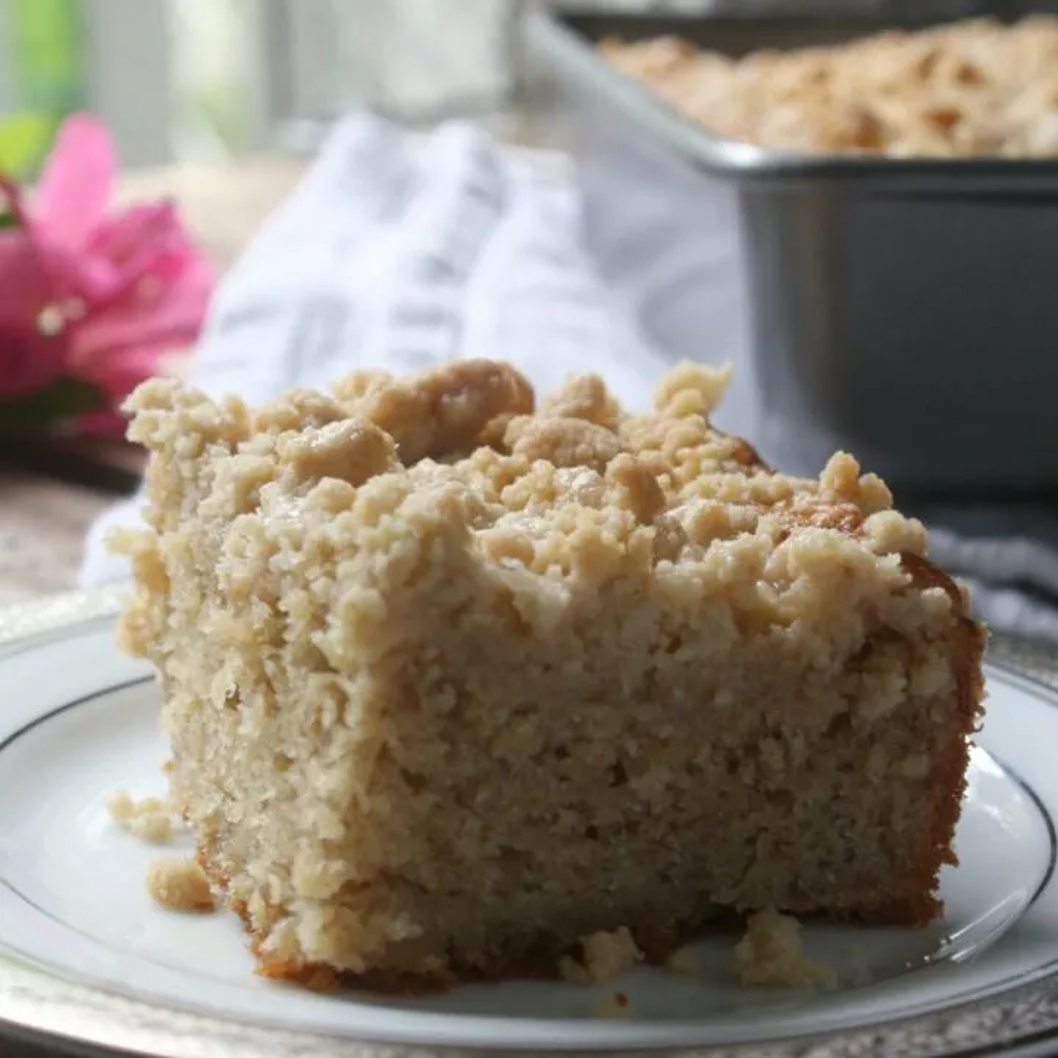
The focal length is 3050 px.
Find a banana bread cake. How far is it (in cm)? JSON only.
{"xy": [534, 672], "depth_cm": 31.9}
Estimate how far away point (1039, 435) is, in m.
0.484
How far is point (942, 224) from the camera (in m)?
0.462
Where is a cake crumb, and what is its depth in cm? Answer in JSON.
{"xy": [778, 954], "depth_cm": 32.7}
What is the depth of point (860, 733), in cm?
33.6
